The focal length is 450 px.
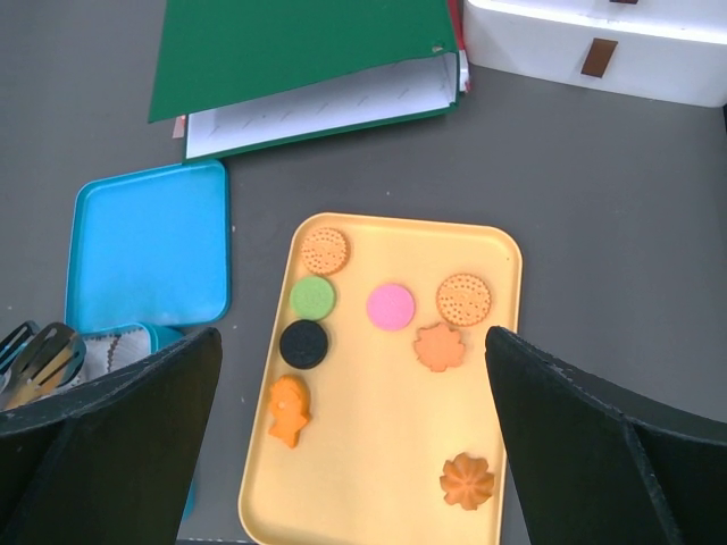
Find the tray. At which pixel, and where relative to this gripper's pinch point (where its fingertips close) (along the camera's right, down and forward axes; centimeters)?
[386, 432], offset (2.4, 11.8, 24.4)

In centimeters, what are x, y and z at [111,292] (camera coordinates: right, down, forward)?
(-27.3, 1.7, 48.0)

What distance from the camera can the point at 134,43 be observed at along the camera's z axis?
0.57m

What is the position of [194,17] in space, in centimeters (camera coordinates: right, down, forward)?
(-17.1, -26.3, 44.8)

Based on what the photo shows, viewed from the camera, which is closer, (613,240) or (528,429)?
(528,429)

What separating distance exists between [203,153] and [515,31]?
1.086 feet

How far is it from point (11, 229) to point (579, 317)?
0.64 meters

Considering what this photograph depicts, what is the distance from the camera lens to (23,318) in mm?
492

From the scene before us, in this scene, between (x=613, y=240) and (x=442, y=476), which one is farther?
(x=613, y=240)

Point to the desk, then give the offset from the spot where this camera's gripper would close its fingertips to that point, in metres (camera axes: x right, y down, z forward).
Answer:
[636, 227], offset (0.255, -0.065, 0.256)

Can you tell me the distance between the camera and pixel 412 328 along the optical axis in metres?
0.41

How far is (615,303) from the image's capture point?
0.39 m

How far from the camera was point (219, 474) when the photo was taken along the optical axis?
0.41 m

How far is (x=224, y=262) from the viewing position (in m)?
0.46

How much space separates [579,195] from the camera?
421 millimetres

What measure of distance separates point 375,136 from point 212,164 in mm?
182

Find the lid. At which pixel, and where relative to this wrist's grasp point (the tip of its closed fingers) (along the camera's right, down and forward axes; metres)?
[149, 243], offset (-0.232, -0.056, 0.338)

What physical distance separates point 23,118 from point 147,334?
37.2 cm

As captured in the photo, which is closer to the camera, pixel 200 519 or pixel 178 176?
pixel 200 519

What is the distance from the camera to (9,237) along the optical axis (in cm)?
52.5
